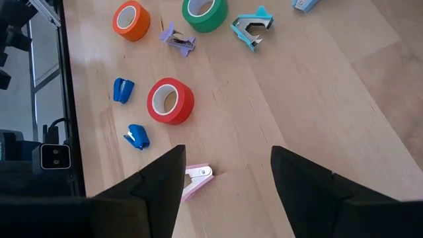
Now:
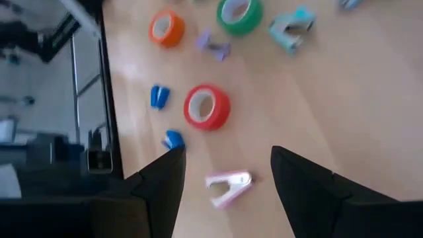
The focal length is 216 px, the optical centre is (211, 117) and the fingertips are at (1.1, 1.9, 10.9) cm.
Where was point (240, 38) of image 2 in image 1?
[205, 34]
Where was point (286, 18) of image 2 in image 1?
[248, 17]
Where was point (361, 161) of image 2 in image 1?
[312, 154]
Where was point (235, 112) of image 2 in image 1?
[198, 106]
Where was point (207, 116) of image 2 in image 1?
[171, 111]
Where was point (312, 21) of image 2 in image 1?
[271, 20]
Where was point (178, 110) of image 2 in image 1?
[142, 104]
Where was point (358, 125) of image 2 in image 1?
[311, 120]
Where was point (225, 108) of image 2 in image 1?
[189, 102]
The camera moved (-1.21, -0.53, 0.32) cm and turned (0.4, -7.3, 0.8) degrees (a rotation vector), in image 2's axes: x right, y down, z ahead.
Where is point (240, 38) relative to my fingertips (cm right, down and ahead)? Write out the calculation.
In image 1: (205, 34)
Lens distortion: small
With the camera's turn undone = (205, 34) rotated by (-0.4, 7.3, -0.8) degrees = (231, 35)
Disparity in x = 231 - 240 = -9 px, too small to triangulate
Depth by eye ≈ 30.6 cm
Right of the camera = (x - centre x) * depth / focal length = (240 - 211) * 30.6 / 216 = 4.1 cm
Down from the camera = (y - centre y) * depth / focal length = (38 - 117) * 30.6 / 216 = -11.2 cm
From the fingertips = (right, down, depth) - fingertips = (4.1, -11.2, 30.6) - (1.1, 1.9, 10.9) = (3.0, -13.1, 19.7) cm
Between the fingers? no
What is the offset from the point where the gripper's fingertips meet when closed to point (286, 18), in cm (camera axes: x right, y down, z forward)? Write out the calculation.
In image 1: (248, 17)
Lens distortion: small
With the camera's turn undone = (248, 17) rotated by (-0.4, 7.3, -0.8) degrees = (275, 15)
Disparity in x = 275 - 286 = -11 px
Pixels from centre = 275 - 211 = 64 px
Depth = (focal length * move right - pixels from centre * move ahead) / disparity = (216 * (-1.21) - 64 * 0.32) / (-11) = (-261.36 - 20.48) / (-11) = -281.84 / (-11) = 25.6 cm
Right of the camera ≈ 9.0 cm
Down from the camera ≈ -11.9 cm
From the fingertips = (right, down, depth) - fingertips = (9.0, -11.9, 25.6) - (1.1, 1.9, 10.9) = (7.9, -13.8, 14.7) cm
Between the fingers? no
